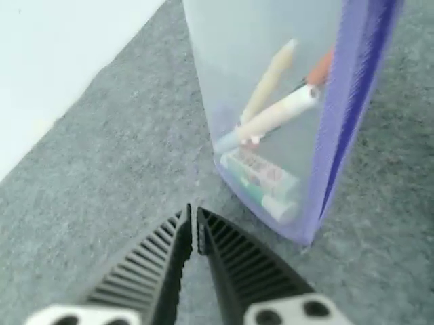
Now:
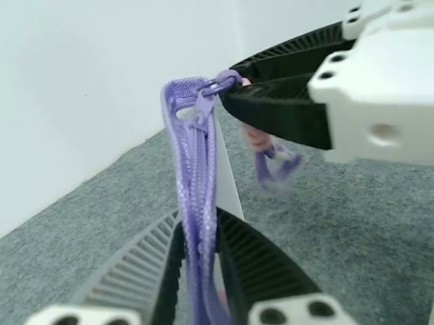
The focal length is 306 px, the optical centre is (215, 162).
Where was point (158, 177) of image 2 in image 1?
[138, 100]
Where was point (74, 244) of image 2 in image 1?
[60, 197]
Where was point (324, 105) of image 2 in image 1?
moved
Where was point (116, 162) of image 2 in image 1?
[87, 90]
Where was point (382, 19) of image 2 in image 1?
out of view
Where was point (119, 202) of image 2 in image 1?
[100, 139]
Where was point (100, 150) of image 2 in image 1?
[63, 79]
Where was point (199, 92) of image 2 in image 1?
moved
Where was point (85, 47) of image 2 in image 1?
out of view
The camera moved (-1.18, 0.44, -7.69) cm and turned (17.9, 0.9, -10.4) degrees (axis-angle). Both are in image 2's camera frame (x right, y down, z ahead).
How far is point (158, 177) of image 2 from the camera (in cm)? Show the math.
Match in image 1: (138, 100)
Lens distortion: small
With the camera's turn undone = (138, 100) rotated by (-17.9, -0.9, 10.4) degrees = (138, 183)
Disparity in x = 138 - 158 = -20 px
Pixels from centre = 138 - 215 = -77 px
Depth = (focal length * move right - pixels from centre * move ahead) / disparity = (306 * (-1.18) - (-77) * (-7.69)) / (-20) = (-361.08 - 592.13) / (-20) = -953.21 / (-20) = 47.7 cm
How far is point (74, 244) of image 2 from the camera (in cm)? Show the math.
Match in image 1: (60, 197)
Lens distortion: small
With the camera's turn undone = (60, 197) rotated by (-17.9, -0.9, 10.4) degrees = (29, 268)
Disparity in x = 29 - 74 = -45 px
Pixels from centre = 29 - 215 = -186 px
Depth = (focal length * move right - pixels from centre * move ahead) / disparity = (306 * (-1.18) - (-186) * (-7.69)) / (-45) = (-361.08 - 1430.34) / (-45) = -1791.42 / (-45) = 39.8 cm
